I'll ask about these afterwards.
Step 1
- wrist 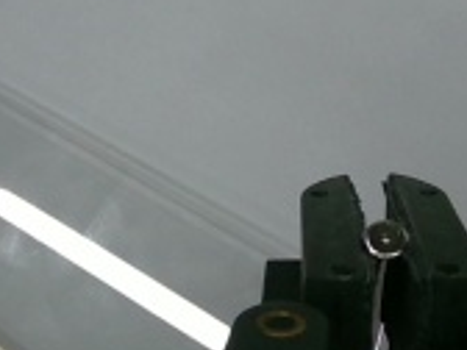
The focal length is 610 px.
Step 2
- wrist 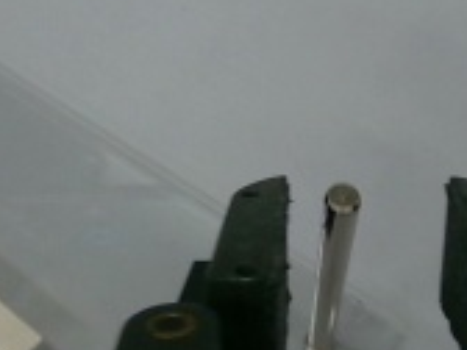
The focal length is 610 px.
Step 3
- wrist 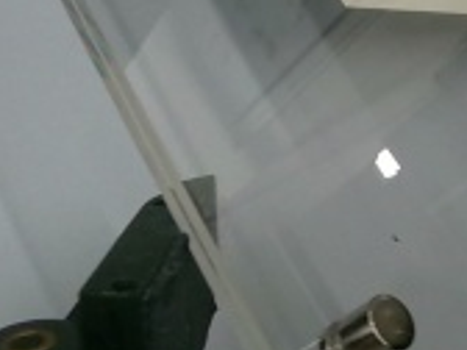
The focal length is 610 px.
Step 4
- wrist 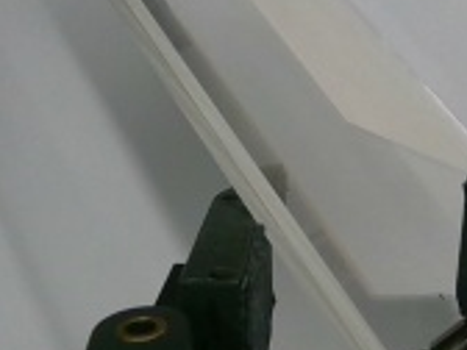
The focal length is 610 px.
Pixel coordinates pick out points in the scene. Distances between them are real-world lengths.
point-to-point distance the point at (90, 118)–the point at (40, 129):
2.3 centimetres.
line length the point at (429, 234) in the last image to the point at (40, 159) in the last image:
18.4 centimetres.
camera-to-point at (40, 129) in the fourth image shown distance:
30.3 centimetres.
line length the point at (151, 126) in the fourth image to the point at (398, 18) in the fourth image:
16.5 centimetres.
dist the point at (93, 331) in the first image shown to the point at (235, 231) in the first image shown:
4.1 centimetres.
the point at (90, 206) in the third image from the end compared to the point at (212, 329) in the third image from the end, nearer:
The point at (212, 329) in the third image from the end.
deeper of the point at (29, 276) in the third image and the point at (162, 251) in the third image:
The point at (29, 276) in the third image.
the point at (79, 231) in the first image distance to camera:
15.9 centimetres.
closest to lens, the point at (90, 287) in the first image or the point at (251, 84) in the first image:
The point at (90, 287) in the first image.
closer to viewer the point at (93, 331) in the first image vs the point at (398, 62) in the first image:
The point at (93, 331) in the first image.
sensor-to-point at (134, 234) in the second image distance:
17.2 centimetres.
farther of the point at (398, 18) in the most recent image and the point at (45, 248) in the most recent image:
The point at (398, 18) in the most recent image.
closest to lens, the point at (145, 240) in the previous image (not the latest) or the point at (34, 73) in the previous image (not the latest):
The point at (145, 240) in the previous image (not the latest).
